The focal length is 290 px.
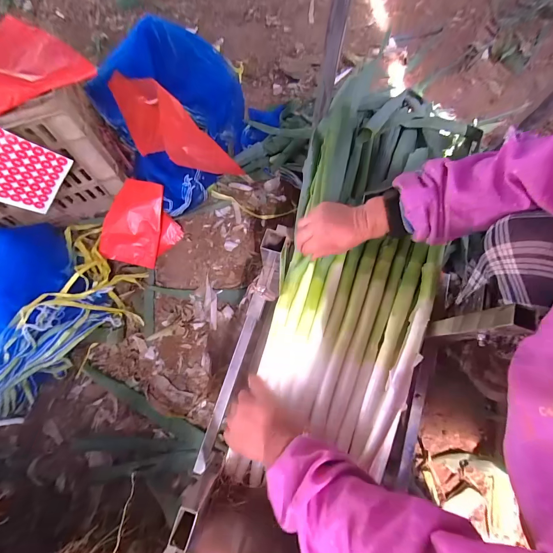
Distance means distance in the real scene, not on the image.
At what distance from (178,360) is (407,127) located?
28.70 inches

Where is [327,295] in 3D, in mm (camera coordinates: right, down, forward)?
(91, 34, 509)

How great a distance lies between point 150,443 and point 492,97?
1.512 m

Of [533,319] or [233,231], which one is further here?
[233,231]

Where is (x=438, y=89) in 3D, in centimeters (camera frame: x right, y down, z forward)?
(56.9, -65.7, 100.5)

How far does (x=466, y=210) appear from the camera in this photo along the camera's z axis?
0.350 m

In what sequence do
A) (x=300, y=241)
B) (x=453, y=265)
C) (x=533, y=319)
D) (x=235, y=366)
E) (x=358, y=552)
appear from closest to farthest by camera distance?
(x=358, y=552)
(x=533, y=319)
(x=300, y=241)
(x=235, y=366)
(x=453, y=265)

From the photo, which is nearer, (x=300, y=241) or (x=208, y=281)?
(x=300, y=241)

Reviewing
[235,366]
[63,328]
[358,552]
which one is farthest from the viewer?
[63,328]

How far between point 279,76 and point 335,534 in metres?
1.254

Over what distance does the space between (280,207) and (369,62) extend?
0.702 metres

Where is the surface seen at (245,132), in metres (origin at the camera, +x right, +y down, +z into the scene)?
(-0.097, -0.460, 0.910)

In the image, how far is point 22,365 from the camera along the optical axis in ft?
2.063

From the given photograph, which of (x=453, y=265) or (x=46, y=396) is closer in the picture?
(x=46, y=396)

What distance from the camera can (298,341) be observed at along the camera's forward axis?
0.496 metres

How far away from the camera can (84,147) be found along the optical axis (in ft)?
2.166

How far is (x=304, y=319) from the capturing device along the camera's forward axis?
19.58 inches

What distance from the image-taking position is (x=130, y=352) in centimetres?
70.7

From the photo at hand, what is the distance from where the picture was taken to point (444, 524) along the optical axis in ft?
0.843

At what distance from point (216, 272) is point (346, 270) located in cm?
38.3

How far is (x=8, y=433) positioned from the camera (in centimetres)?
64.2

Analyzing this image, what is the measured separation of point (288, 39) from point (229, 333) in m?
1.127

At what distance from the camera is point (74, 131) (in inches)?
24.46
